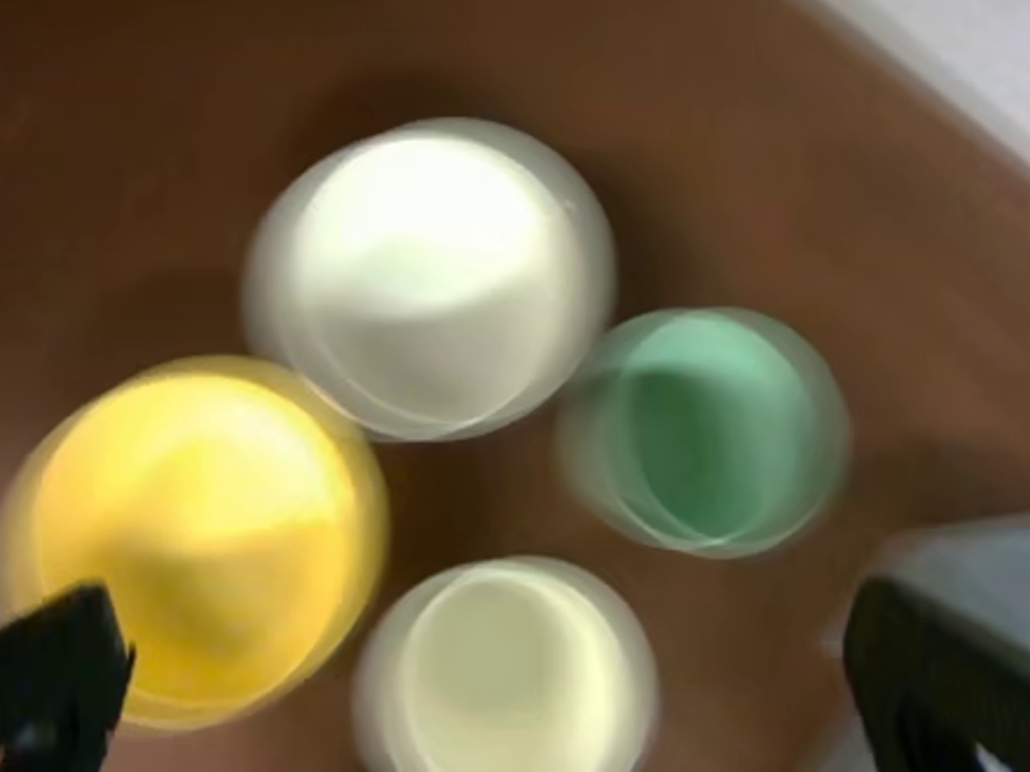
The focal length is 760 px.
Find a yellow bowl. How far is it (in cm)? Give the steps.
Pixel: (197, 494)
Opposite edges: (69, 420), (328, 654)
Span in pixels = sqrt((328 - 69)^2 + (654 - 420)^2) = 349 px
Physical span ≈ 12.9 cm
Depth = focal length * physical span / span in pixels = 760 * 12.9 / 349 = 28.1 cm
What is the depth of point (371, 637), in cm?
30.5
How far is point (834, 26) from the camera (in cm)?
39.5
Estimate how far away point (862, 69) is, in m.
0.391
